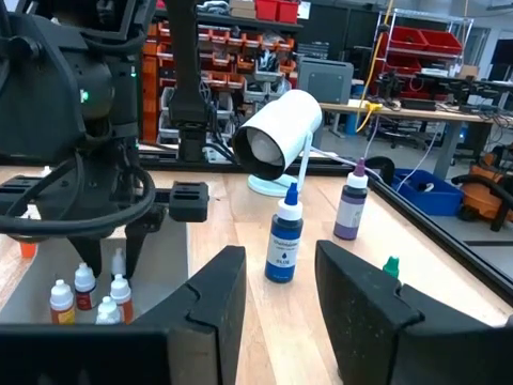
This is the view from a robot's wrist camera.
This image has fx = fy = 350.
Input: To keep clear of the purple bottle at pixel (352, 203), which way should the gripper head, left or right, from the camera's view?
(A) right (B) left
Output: B
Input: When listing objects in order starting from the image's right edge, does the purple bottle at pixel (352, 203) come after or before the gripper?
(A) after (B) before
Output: B
